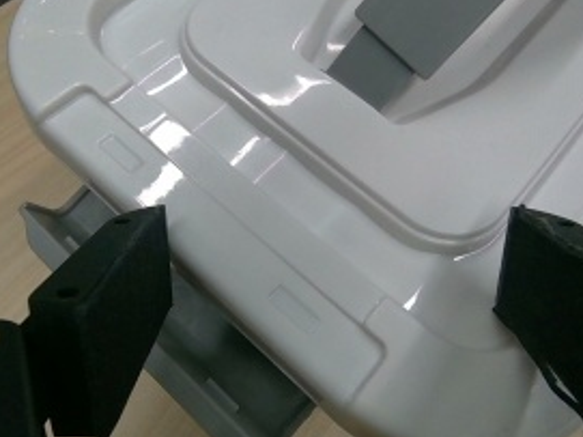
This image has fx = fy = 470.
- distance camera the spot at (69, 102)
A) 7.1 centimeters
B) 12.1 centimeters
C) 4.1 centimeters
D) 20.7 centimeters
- B
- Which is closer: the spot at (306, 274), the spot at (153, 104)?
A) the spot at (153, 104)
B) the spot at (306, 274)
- B
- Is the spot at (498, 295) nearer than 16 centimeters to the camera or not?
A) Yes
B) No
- A
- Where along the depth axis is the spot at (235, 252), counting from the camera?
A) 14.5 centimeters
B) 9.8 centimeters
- B
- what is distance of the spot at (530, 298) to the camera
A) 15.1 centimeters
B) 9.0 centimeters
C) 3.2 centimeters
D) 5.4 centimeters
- B
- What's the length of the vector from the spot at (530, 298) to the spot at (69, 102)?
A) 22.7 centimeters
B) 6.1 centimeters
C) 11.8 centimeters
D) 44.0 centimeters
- C
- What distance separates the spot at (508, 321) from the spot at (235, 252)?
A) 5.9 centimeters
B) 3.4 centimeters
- A
